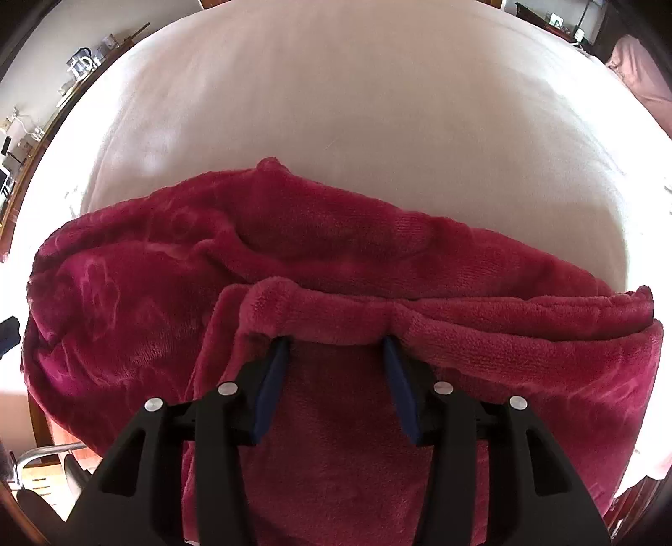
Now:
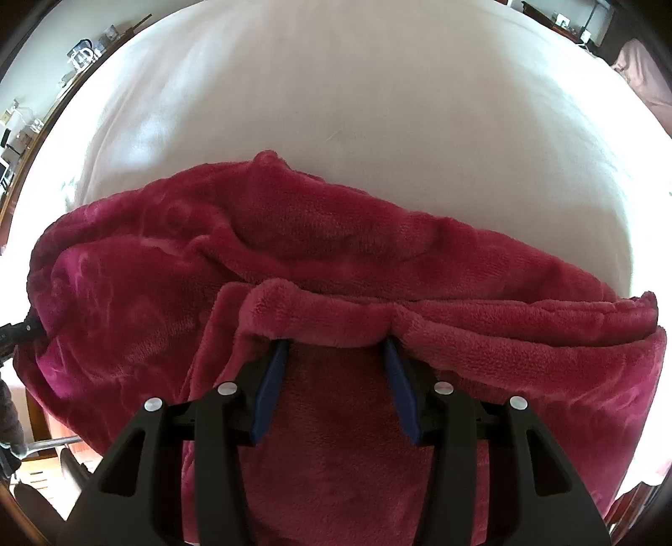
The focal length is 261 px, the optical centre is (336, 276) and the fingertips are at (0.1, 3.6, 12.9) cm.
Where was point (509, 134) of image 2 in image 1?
[501, 137]
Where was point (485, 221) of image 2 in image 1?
[480, 220]
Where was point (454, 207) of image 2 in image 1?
[450, 208]
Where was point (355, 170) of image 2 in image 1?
[353, 174]
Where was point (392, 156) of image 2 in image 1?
[389, 160]
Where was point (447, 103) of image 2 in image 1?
[441, 109]
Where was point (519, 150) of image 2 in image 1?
[511, 151]
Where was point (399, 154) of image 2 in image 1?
[395, 158]
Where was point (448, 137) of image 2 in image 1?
[442, 141]
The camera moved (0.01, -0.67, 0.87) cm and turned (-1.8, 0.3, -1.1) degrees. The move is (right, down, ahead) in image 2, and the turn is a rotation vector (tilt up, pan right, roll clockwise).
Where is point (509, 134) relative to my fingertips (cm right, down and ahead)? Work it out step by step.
Same point in image 1: (501, 137)
Lens distortion: too large to triangulate
Depth by eye ≈ 19.7 cm
Right of the camera ≈ 18.0 cm
Down from the camera ≈ -14.8 cm
Offset = (right, down, depth) − fingertips = (18.0, -14.8, 19.7) − (0.1, 3.6, 12.9) = (17.9, -18.4, 6.8) cm
Between the fingers? no
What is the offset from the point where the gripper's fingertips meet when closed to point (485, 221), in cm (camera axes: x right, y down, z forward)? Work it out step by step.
Same point in image 1: (480, 220)
Lens distortion: too large to triangulate
Depth by eye ≈ 18.8 cm
Right of the camera ≈ 12.4 cm
Down from the camera ≈ -4.6 cm
Offset = (right, down, depth) − fingertips = (12.4, -4.6, 18.8) − (0.1, 3.6, 12.9) = (12.3, -8.2, 5.9) cm
Between the fingers? no
